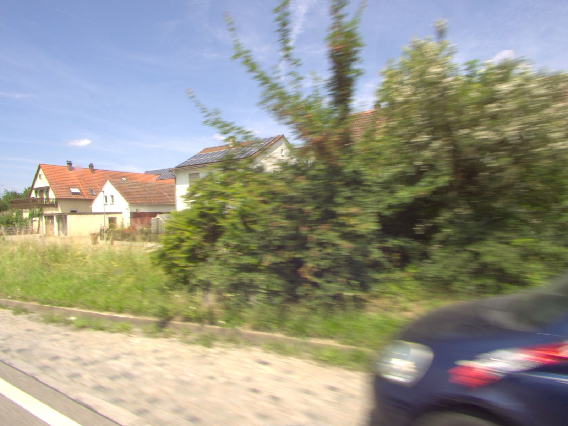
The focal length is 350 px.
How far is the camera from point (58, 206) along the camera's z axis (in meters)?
48.2

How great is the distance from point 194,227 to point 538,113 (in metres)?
4.92

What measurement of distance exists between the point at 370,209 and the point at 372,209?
0.03 meters

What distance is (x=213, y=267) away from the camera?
5.48 m

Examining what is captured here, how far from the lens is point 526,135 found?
4.77 meters

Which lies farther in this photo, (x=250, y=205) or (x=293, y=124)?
(x=250, y=205)

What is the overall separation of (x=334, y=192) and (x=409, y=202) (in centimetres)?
104

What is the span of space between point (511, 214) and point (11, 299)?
340 inches

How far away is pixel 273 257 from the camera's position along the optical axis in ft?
14.5

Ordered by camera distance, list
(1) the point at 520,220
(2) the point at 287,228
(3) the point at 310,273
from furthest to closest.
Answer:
(1) the point at 520,220 → (2) the point at 287,228 → (3) the point at 310,273

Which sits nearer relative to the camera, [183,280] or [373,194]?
[373,194]

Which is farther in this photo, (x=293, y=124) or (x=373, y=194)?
(x=373, y=194)

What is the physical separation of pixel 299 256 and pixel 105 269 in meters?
4.43

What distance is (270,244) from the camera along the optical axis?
498cm

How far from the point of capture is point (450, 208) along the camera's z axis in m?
5.66

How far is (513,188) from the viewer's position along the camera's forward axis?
501 cm

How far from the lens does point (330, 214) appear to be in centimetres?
476

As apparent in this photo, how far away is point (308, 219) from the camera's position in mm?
4681

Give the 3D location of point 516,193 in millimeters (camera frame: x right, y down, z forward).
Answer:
(3264, -265, 4803)

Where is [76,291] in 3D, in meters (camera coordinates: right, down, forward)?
(-3.63, 1.32, 6.17)

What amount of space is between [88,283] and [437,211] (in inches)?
257

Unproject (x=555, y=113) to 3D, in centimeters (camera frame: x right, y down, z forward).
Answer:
(357, -126, 451)

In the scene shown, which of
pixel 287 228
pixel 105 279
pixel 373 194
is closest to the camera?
pixel 287 228
